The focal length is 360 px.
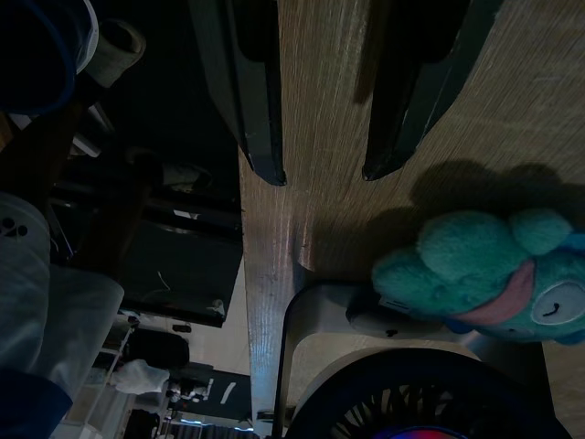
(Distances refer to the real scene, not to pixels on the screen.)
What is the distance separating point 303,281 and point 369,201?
0.086 metres

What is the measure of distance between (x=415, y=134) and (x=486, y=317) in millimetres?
127

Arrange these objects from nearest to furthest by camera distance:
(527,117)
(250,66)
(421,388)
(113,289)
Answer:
1. (250,66)
2. (527,117)
3. (421,388)
4. (113,289)

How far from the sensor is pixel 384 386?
0.165 m

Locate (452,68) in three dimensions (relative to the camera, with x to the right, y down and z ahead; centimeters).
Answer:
(3.0, -2.9, 6.6)

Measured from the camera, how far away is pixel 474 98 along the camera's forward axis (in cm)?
12.8

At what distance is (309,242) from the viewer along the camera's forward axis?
206mm

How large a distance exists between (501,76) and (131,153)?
1.139 meters

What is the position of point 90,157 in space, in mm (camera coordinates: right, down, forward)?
(-582, -190, 1041)

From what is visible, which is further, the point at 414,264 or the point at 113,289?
the point at 113,289

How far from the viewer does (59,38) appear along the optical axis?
1.996 ft

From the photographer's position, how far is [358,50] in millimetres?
116

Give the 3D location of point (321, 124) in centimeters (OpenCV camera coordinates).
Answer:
(1.1, -3.8, 14.0)

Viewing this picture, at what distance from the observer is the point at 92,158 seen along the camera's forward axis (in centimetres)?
105.3

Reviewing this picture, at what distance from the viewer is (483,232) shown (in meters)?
0.146

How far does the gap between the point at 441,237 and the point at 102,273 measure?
837mm

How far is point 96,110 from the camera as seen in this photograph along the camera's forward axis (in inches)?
38.21

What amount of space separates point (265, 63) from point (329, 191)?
4.25 inches

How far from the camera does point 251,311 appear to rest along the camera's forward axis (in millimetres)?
289

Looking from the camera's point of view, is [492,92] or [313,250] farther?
[313,250]

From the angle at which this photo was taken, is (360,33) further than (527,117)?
No

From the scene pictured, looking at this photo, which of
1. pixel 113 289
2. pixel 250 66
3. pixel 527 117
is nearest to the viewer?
pixel 250 66

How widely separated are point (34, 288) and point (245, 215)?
61.6 cm
